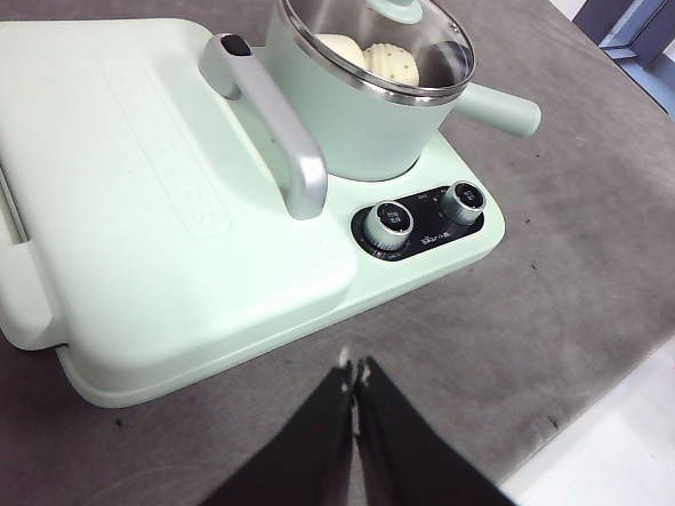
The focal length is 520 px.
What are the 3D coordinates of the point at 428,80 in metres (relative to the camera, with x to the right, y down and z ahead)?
(0.072, -0.136, 0.405)

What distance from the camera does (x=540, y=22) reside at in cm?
87.5

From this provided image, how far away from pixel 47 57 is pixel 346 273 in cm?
23.0

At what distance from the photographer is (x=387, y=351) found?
0.397 meters

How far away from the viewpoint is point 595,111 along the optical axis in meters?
0.756

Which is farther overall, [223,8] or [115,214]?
[223,8]

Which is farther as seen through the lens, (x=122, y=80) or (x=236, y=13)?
(x=236, y=13)

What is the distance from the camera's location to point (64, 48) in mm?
339

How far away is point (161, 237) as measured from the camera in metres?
0.283

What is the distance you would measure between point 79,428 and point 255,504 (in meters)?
0.273

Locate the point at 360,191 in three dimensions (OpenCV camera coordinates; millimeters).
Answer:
(18, -48, 403)

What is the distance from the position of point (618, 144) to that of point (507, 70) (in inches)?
7.40

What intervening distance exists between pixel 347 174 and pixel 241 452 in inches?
8.41

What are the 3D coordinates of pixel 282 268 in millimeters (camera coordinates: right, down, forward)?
(-31, 9, 297)

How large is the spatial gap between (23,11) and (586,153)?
64.7 centimetres

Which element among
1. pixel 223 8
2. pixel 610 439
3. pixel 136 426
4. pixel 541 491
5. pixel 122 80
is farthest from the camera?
pixel 223 8

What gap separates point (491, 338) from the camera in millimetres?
439

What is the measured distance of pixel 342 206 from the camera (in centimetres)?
38.8

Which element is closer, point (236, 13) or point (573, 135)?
point (236, 13)

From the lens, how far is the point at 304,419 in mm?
91

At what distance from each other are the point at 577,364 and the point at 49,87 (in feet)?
1.490

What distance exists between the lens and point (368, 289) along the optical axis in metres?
0.352

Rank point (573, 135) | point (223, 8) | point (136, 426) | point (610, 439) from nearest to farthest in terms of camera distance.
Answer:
point (136, 426), point (610, 439), point (223, 8), point (573, 135)
